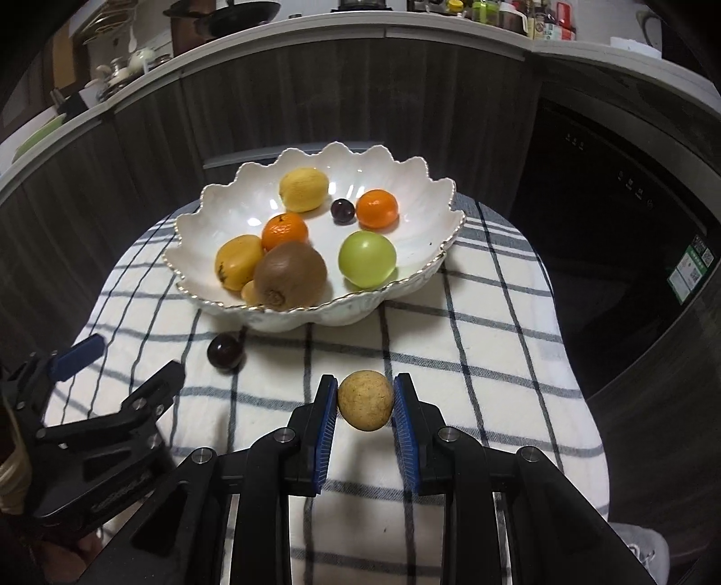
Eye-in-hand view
**Hey, which is nearer the camera, the surface at (x=476, y=369) or the surface at (x=386, y=538)? Answer in JSON.**
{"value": "surface at (x=386, y=538)"}

**Nearer to camera: the surface at (x=323, y=267), or the surface at (x=399, y=144)? Answer in JSON.**
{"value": "surface at (x=323, y=267)"}

**Which one is more in the foreground, the surface at (x=590, y=254) or the surface at (x=132, y=313)? Answer in JSON.**
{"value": "surface at (x=132, y=313)"}

**How far is the surface at (x=590, y=254) to the surface at (x=386, y=538)? Use millimeters. Answer in JSON.**
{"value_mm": 549}

**What distance is there between the surface at (x=476, y=369) and the surface at (x=132, y=313)? Use millimeters. Answer in JSON.**
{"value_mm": 363}

**Estimate the distance that separates the surface at (x=323, y=267) and the surface at (x=399, y=144). Use millimeters. Answer in JSON.**
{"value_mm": 628}

**Estimate the camera's range to the surface at (x=451, y=343). Use millimeters. Answer in JSON.**
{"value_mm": 216}

